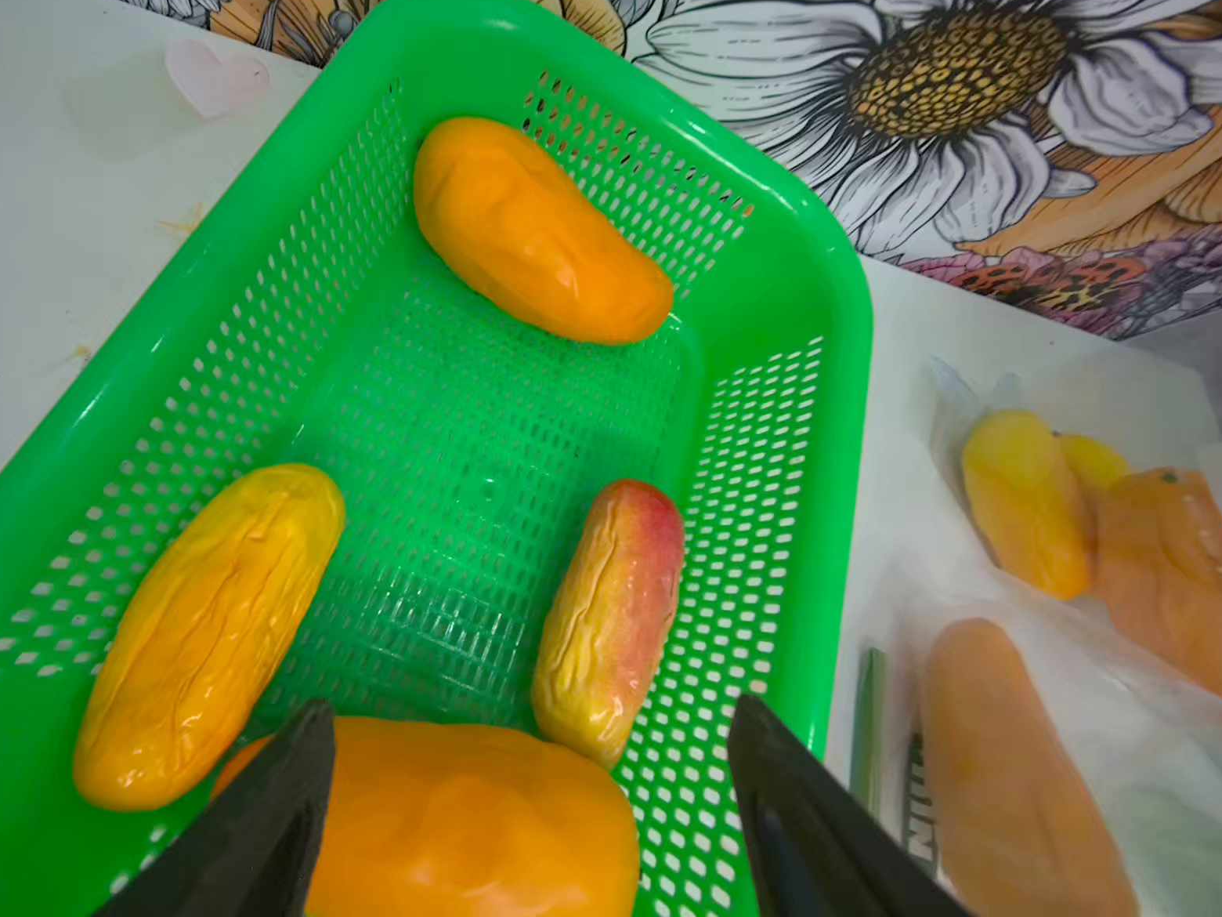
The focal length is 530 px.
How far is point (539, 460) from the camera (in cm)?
28.7
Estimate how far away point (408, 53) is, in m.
0.228
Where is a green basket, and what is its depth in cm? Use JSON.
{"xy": [852, 302], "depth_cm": 26.5}
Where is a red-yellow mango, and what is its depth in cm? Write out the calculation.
Location: (607, 621)
Endpoints: (554, 597), (666, 643)
Size in the image = √((666 − 554)² + (643 − 597)²) = 121 px
Actual size ≈ 5.3 cm
Distance from the camera = focal length × actual size / size in the image = 530 × 5.3 / 121 = 23.2 cm
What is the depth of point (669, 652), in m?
0.254
